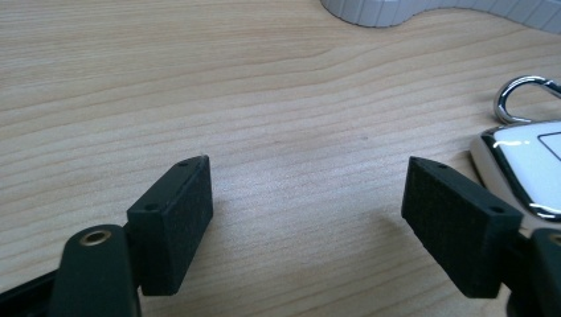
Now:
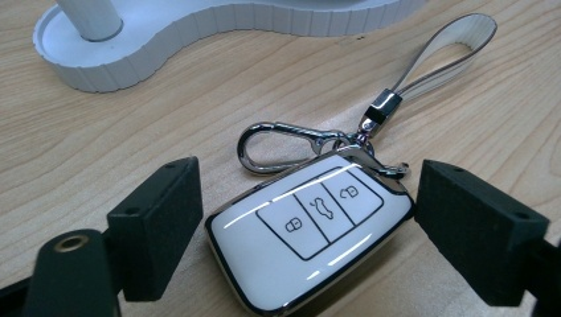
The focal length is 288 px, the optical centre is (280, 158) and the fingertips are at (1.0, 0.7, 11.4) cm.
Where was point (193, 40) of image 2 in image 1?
[434, 7]
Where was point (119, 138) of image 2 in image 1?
[376, 61]
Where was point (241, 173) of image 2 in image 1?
[481, 118]
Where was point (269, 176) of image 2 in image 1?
[511, 124]
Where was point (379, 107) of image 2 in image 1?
out of view
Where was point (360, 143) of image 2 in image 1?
out of view
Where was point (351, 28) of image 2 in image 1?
out of view
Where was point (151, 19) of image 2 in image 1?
out of view
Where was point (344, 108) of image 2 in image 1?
out of view
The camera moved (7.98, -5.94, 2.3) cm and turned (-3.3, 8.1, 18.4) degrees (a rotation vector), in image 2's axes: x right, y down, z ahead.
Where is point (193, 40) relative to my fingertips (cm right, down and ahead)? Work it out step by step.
In image 1: (434, 7)
Lens distortion: small
Without the rotation = (434, 7) rotated by (3.3, -8.1, -18.4) degrees = (334, -41)
Disparity in x = 334 - 193 = 141 px
Pixels from centre = 334 - 280 = 54 px
Depth = (focal length * move right - pixels from centre * move ahead) / disparity = (288 * 7.98 - 54 * 2.3) / 141 = (2298.24 - 124.2) / 141 = 2174.04 / 141 = 15.4 cm
Right of the camera = (x - centre x) * depth / focal length = (193 - 280) * 15.4 / 288 = -4.7 cm
Down from the camera = (y - centre y) * depth / focal length = (40 - 158) * 15.4 / 288 = -6.3 cm
Offset = (right, down, depth) - fingertips = (-4.7, -6.3, 15.4) - (1.0, 0.7, 11.4) = (-5.7, -7.0, 4.0) cm
Would the fingertips close on that exact spot? no
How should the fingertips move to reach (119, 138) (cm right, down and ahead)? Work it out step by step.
In image 1: (376, 61)
Lens distortion: small
Without the rotation = (376, 61) rotated by (3.3, -8.1, -18.4) degrees = (297, 26)
Disparity in x = 297 - 119 = 178 px
Pixels from centre = 297 - 280 = 17 px
Depth = (focal length * move right - pixels from centre * move ahead) / disparity = (288 * 7.98 - 17 * 2.3) / 178 = (2298.24 - 39.1) / 178 = 2259.14 / 178 = 12.7 cm
Right of the camera = (x - centre x) * depth / focal length = (119 - 280) * 12.7 / 288 = -7.1 cm
Down from the camera = (y - centre y) * depth / focal length = (138 - 158) * 12.7 / 288 = -0.9 cm
Offset = (right, down, depth) - fingertips = (-7.1, -0.9, 12.7) - (1.0, 0.7, 11.4) = (-8.1, -1.6, 1.3) cm
Would the fingertips close on that exact spot? no
